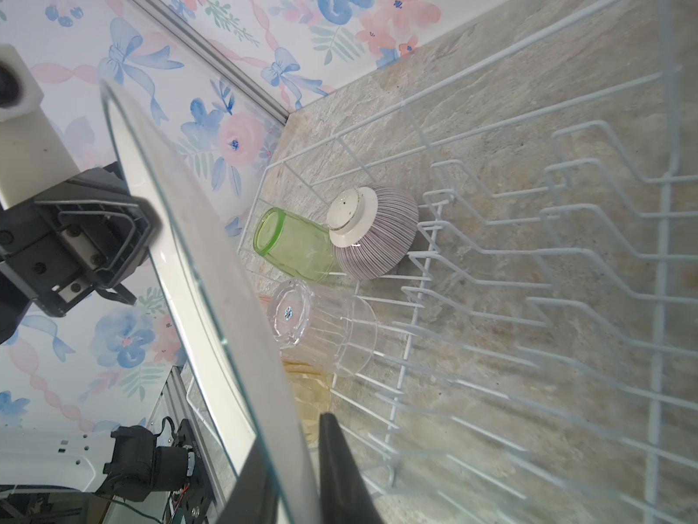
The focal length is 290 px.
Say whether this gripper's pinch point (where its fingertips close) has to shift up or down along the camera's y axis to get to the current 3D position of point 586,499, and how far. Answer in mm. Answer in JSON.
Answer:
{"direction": "down", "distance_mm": 82}

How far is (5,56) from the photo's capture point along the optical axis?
131 mm

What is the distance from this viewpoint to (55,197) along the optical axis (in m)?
0.144

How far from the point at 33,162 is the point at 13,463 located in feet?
1.374

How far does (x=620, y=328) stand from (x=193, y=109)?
32.59 inches

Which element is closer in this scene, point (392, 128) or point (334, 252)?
point (334, 252)

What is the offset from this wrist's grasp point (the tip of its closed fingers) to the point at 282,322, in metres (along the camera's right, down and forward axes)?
(-0.049, 0.005, 0.187)

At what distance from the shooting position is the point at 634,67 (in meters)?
0.274

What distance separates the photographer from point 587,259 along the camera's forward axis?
0.246 m

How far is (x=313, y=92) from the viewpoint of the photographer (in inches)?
27.74

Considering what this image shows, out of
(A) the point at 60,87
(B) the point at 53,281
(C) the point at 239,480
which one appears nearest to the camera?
(C) the point at 239,480

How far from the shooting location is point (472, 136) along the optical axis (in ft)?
1.158

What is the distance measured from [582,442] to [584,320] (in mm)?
73

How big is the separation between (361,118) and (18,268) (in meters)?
0.495

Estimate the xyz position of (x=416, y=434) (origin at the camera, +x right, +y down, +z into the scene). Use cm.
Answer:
(5.7, 14.4, 27.4)

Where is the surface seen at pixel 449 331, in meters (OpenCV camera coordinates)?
(0.089, 0.060, 0.289)

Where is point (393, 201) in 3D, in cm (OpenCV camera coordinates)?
(4.2, -5.9, 31.5)

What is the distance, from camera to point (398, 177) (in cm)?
40.9

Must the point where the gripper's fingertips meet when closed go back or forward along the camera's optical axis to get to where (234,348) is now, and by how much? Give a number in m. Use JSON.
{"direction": "back", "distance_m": 0.023}

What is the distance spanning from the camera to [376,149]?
0.461 meters

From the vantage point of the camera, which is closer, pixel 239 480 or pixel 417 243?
pixel 239 480

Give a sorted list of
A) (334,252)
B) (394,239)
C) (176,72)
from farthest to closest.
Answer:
(176,72) → (334,252) → (394,239)

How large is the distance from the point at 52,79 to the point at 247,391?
2.642 ft

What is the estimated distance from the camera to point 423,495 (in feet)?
0.833

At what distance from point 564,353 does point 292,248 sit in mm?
264

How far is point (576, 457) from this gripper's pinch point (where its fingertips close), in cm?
20.6
